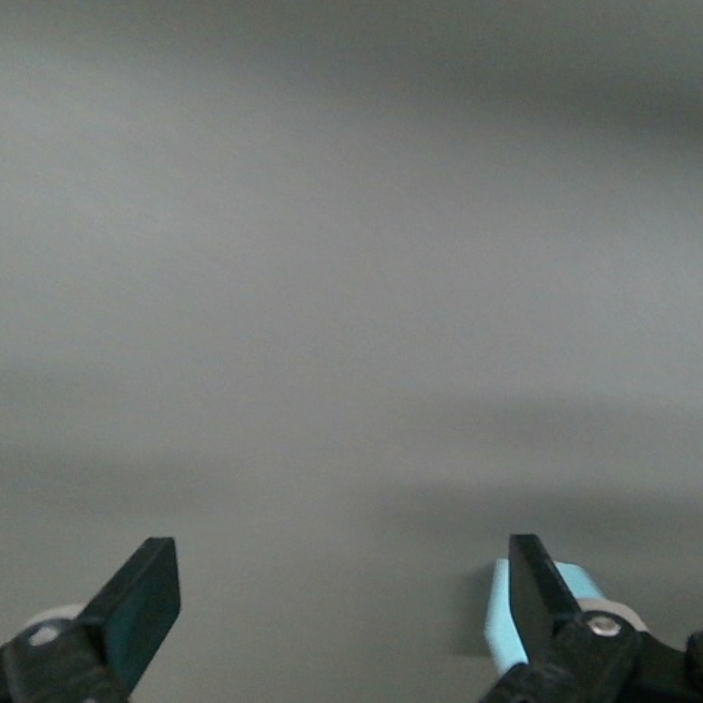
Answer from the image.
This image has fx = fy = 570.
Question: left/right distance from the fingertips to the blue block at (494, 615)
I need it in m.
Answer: 0.094 meters right

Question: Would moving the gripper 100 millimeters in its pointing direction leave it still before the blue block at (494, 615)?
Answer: yes

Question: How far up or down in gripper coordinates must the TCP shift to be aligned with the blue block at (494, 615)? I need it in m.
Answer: 0.151 meters down

